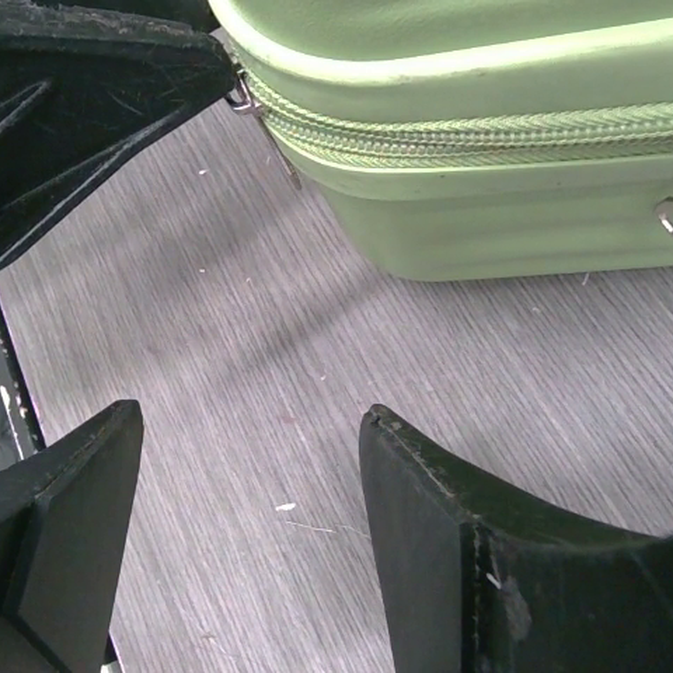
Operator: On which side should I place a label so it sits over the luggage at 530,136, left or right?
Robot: Right
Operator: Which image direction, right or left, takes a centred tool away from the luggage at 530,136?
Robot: Left
